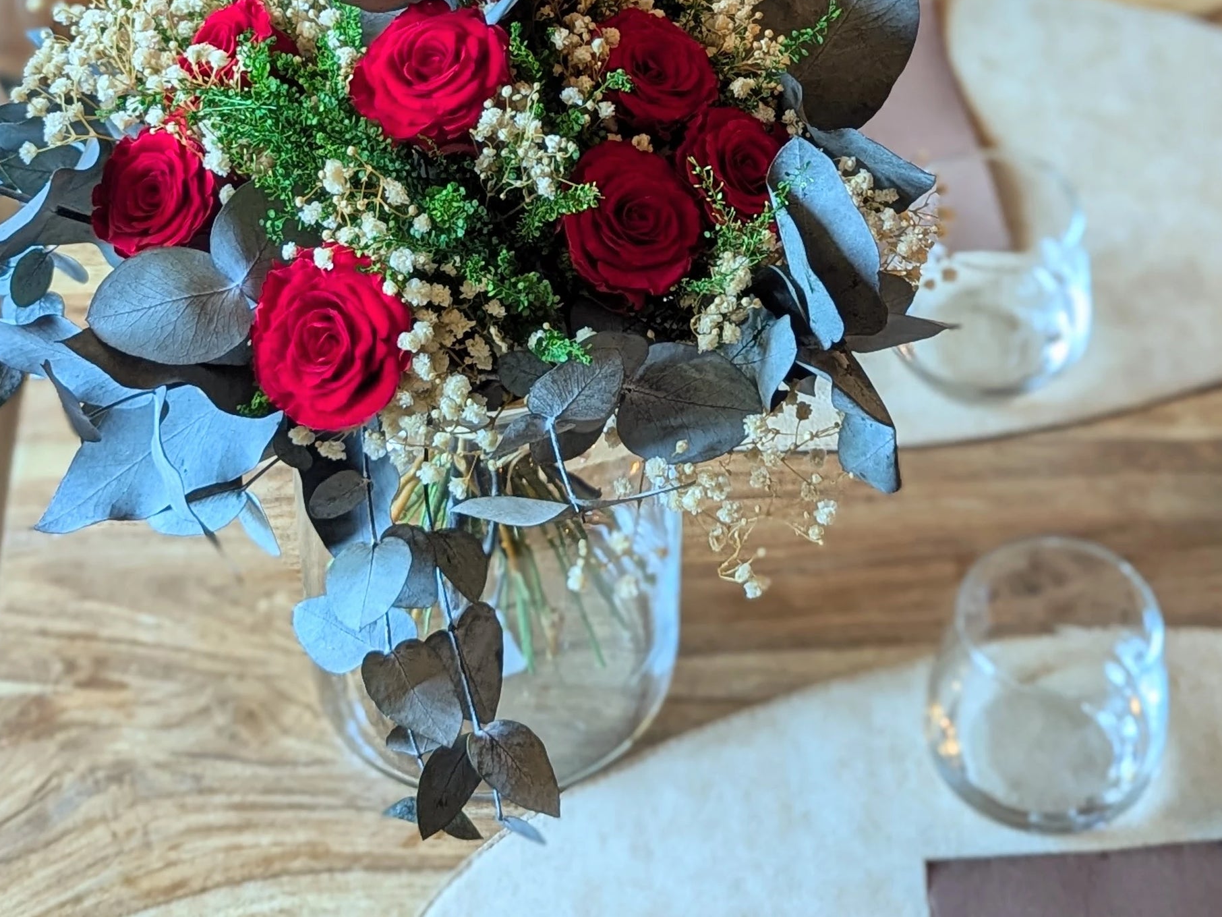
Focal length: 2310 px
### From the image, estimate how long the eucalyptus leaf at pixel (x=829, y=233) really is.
About 2.6 inches

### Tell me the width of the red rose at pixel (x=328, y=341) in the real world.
About 1.9 inches

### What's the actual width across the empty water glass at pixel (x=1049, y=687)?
About 3.7 inches

